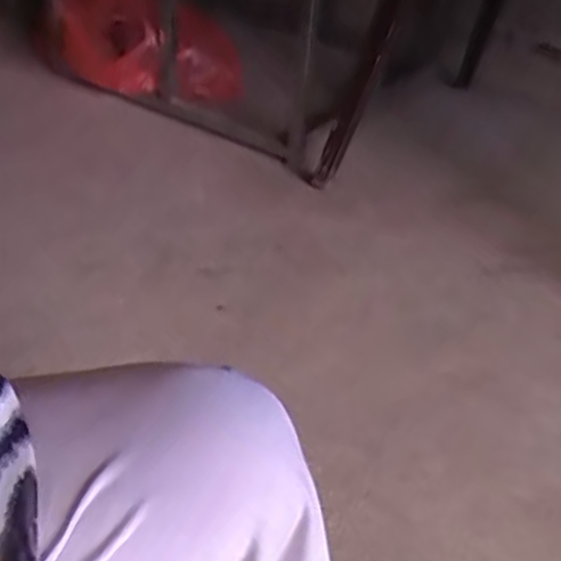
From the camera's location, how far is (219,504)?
342mm

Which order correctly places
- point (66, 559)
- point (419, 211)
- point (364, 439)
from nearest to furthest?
point (66, 559), point (364, 439), point (419, 211)

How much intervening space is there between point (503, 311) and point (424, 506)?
17.04 inches

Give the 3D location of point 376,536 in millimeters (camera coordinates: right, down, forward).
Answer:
(106, 282, 839)

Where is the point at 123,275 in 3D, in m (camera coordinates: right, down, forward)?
(-0.227, -0.007, 1.121)

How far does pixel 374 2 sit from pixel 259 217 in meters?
0.412

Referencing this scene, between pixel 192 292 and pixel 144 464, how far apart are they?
777 mm

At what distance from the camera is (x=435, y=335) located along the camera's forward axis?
1133mm

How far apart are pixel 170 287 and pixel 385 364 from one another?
328mm

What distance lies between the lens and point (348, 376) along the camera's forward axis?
1057mm

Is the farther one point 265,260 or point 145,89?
point 145,89

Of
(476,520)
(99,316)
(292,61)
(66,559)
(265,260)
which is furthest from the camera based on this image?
(292,61)

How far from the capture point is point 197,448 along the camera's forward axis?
34.7 centimetres

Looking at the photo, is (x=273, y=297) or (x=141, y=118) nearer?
(x=273, y=297)

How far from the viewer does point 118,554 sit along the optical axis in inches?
13.28

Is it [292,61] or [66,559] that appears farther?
[292,61]

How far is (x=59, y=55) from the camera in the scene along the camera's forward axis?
155.4cm

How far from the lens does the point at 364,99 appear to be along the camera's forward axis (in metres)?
1.290

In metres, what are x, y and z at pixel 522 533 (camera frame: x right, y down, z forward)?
(0.272, 0.284, 0.850)

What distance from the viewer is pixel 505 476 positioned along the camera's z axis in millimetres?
907

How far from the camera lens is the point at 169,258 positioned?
3.774 feet

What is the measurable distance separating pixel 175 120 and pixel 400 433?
804 mm

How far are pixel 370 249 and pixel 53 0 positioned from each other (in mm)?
813
